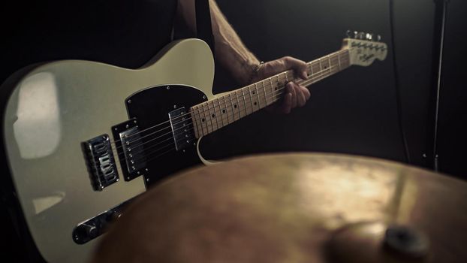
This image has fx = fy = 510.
the black pickguard at column 157, row 114–the guitar headstock at column 364, row 48 distance: 57.8 cm
the black pickguard at column 157, row 114 or the guitar headstock at column 364, row 48 farther away: the guitar headstock
the spot at column 196, row 140 z-depth: 98.0 cm
camera-to-spot at column 298, row 57 distance: 115.0 cm
